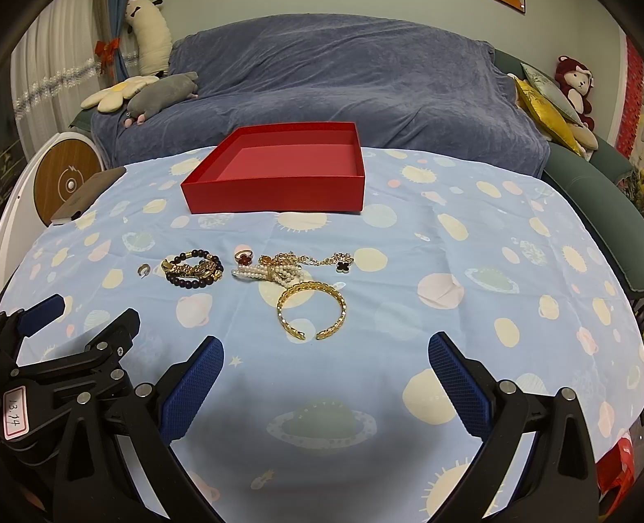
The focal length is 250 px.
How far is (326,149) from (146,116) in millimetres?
1066

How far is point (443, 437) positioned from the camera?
13.4 cm

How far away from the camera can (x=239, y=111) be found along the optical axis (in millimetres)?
815

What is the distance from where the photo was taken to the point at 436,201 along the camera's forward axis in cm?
33.4

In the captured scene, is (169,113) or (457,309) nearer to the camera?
(457,309)

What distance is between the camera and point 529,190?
38.4 centimetres

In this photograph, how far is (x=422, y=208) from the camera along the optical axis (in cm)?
32.1

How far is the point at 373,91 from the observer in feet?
2.984

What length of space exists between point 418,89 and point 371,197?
39.54 inches

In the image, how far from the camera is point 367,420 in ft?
0.494

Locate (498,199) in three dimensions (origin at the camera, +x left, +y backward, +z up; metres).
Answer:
(-0.306, -0.349, 0.108)

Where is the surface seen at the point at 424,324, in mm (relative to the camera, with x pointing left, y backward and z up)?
(-90, -204, -55)

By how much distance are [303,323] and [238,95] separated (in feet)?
3.949

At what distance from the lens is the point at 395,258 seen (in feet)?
0.852

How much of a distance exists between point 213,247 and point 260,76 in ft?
3.961

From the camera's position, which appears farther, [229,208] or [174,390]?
[229,208]

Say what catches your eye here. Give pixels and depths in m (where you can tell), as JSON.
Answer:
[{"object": "brown flat case", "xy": [88, 192]}, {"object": "small hoop earring", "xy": [143, 269]}, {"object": "gold cuff bangle", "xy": [311, 309]}, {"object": "gold chain band", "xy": [193, 269]}, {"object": "empty red box", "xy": [279, 197], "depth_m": 0.297}, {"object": "red-stone ring", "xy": [244, 257]}]

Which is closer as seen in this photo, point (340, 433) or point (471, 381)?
point (471, 381)
